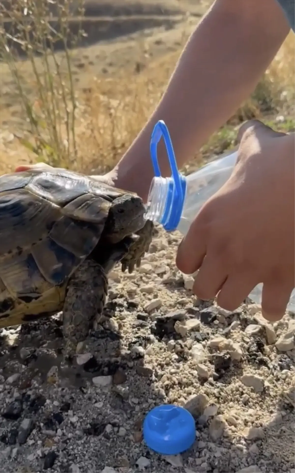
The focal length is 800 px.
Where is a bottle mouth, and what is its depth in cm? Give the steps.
Position in the image: (166, 202)
Opposite edges: (165, 229), (169, 177)
Apparent size = √((169 − 165)² + (229 − 177)²) = 52 px
Physical size ≈ 4.0 cm
Distance = focal length × physical size / apparent size = 800 × 4.0 / 52 = 61.5 cm
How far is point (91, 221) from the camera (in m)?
0.697
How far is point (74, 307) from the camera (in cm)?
68.2
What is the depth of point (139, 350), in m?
0.722
